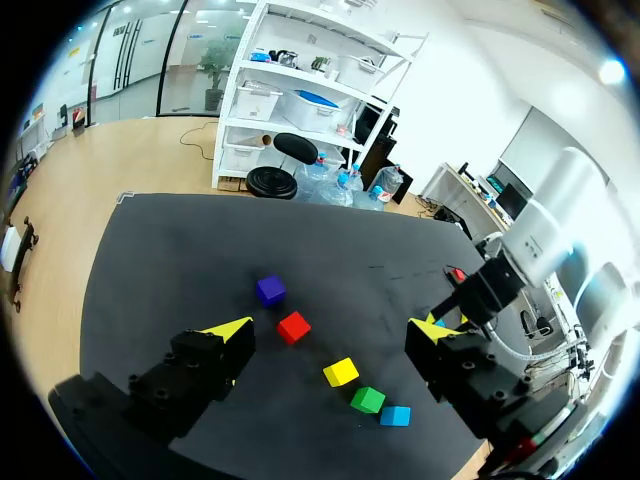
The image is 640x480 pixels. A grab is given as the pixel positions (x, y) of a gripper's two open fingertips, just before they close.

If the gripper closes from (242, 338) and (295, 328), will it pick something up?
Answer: No

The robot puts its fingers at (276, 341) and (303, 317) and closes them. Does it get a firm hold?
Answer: Yes

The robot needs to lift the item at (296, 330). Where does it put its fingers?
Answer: [[279, 316], [304, 345]]

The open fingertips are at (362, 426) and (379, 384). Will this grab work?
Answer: Yes

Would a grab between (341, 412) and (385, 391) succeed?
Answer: Yes

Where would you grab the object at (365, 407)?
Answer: [[348, 422], [378, 380]]

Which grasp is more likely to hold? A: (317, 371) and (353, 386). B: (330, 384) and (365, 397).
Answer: A

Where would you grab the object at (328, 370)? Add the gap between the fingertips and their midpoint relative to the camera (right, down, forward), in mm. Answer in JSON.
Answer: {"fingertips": [[323, 361], [352, 384]], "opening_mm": 54, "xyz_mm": [11, 173, 245]}

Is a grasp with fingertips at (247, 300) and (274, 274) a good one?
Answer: Yes

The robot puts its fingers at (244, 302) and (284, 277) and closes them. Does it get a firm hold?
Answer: Yes

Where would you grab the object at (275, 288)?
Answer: [[261, 273], [279, 316]]

